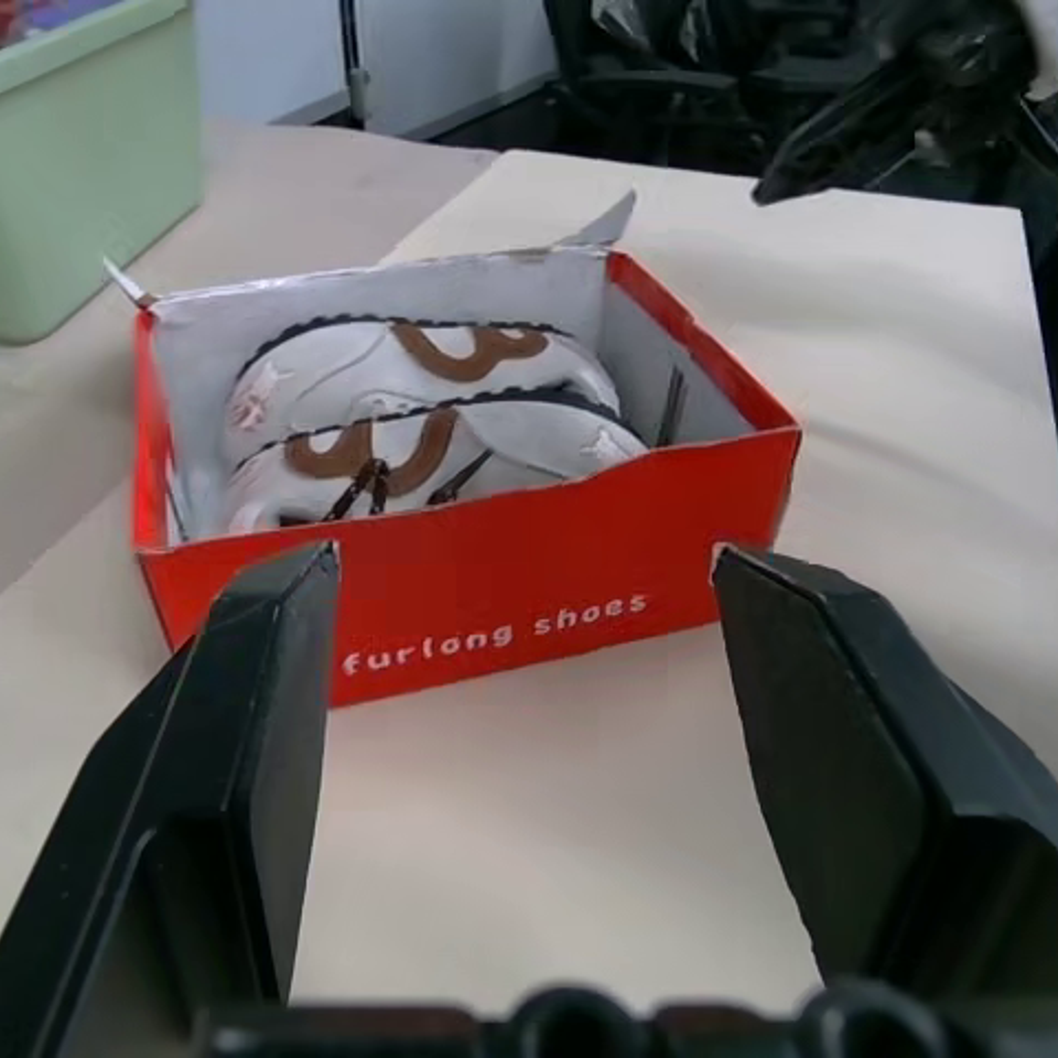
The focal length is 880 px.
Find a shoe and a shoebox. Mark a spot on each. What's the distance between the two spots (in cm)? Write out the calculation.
Shoe: at (327, 373), depth ~ 33.0 cm
Shoebox: at (468, 589), depth ~ 26.0 cm
Offset in the image plane ~ 9.2 cm
Depth offset = 33.0 - 26.0 = 7.0 cm
Total distance = sqrt(offset in the image plane**2 + depth offset**2) = sqrt(9.2**2 + 7.0**2) = 11.6 cm
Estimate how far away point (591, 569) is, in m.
0.269
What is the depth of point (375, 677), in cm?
27.5
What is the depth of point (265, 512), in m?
0.271
